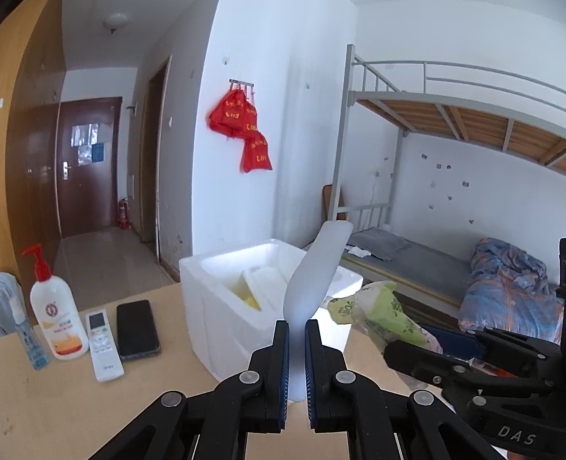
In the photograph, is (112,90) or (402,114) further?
(112,90)

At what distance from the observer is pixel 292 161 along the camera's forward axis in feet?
6.911

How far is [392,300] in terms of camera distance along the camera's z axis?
5.29 inches

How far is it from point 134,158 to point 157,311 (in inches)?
122.71

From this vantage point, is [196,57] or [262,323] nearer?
[262,323]

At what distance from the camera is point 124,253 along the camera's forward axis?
8.191 ft

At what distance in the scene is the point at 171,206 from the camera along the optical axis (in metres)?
1.894

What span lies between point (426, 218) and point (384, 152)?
73.8 centimetres

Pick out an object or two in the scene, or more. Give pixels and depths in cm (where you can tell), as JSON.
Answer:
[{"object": "black phone", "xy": [137, 330], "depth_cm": 37.0}, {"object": "white foam box", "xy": [228, 309], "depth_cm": 23.1}, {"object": "bunk bed", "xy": [438, 264], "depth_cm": 158.6}, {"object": "long white foam strip", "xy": [314, 272], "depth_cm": 13.1}, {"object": "pack", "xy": [376, 309], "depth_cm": 12.9}, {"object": "wooden table", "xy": [47, 408]}]

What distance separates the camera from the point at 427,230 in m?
2.009

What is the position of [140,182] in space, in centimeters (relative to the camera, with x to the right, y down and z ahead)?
(-166.1, -59.7, 260.5)

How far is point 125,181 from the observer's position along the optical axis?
3358 mm

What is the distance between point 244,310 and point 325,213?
7.931 feet

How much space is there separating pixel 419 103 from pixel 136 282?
249.6 cm

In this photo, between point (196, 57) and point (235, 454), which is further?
point (196, 57)

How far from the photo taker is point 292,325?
112 millimetres

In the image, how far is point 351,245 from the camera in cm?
168.1

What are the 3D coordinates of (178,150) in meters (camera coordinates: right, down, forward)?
(-0.754, -0.593, 1.676)
